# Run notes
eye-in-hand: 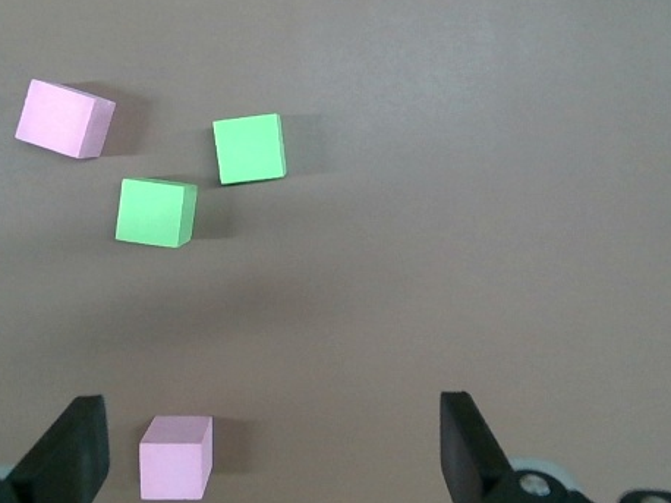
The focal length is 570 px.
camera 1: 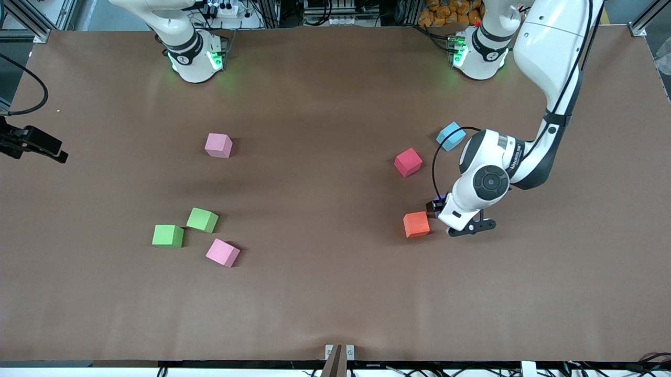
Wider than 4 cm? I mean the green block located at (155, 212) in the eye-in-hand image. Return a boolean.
True
